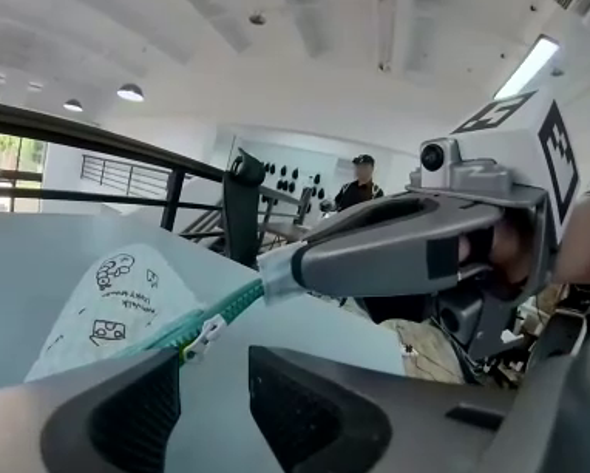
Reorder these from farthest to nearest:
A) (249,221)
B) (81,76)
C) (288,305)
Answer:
(81,76) > (249,221) > (288,305)

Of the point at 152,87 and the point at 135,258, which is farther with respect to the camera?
the point at 152,87

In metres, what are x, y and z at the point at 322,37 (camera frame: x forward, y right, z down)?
(3.234, 0.649, -3.139)

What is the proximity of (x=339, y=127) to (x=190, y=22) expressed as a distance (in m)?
3.171

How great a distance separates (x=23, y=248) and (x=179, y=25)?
490.3cm

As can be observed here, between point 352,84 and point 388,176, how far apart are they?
5.332 feet

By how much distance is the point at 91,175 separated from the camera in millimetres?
4857

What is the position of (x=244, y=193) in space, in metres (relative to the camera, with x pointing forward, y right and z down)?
(1.228, -0.261, -0.230)

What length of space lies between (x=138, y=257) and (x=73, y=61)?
619.6 cm

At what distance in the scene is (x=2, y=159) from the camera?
7.794ft

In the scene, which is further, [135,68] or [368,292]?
[135,68]

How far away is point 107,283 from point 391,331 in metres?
0.504

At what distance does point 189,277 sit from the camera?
0.389 metres

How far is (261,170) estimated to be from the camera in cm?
133.1

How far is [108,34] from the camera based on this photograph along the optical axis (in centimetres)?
257.2

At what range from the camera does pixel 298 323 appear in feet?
1.243

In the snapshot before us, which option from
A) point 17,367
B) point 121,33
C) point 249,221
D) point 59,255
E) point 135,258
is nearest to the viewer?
point 17,367

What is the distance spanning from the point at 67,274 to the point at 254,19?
3.206 m

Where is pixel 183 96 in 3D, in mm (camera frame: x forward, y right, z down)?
(4232, -2250, -3125)

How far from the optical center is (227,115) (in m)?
4.130

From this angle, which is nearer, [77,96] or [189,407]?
[189,407]

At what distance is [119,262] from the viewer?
0.608ft

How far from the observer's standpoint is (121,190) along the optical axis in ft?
15.365
